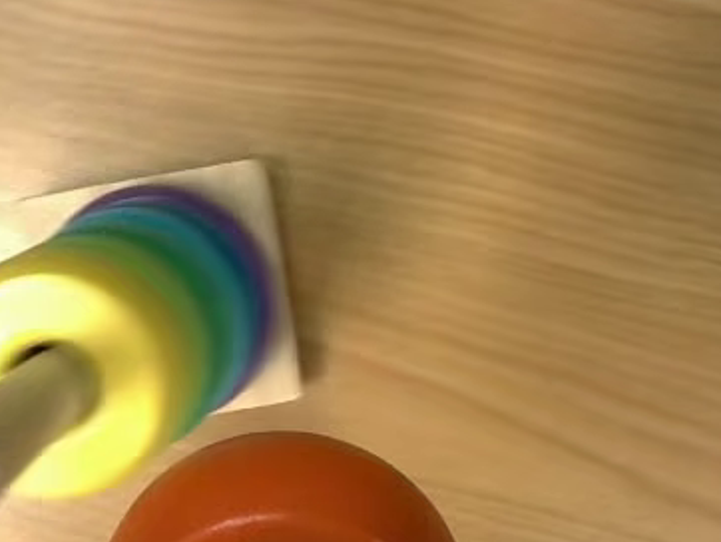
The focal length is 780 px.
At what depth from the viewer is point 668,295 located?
29.5cm

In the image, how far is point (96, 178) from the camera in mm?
271

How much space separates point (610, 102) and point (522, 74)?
33mm

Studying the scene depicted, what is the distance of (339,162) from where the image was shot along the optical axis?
27.9cm

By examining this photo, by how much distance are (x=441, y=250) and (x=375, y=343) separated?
0.136 ft

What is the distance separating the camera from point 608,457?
0.988ft

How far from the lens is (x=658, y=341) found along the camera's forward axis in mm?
297

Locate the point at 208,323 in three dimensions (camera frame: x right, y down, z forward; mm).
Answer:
(-35, 12, 177)

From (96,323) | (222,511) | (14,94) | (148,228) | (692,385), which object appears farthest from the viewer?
(692,385)

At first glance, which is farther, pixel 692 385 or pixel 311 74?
pixel 692 385

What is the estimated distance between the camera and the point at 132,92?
0.883 feet

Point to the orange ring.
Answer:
[281,523]

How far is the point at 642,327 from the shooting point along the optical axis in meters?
0.30

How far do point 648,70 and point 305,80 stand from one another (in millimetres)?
119

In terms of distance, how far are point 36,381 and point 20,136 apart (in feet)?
0.56

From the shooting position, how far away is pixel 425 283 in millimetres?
287

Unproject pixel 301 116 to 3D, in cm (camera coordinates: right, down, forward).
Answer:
(-2.1, -5.4, 27.6)

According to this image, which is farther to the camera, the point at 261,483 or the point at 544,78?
the point at 544,78
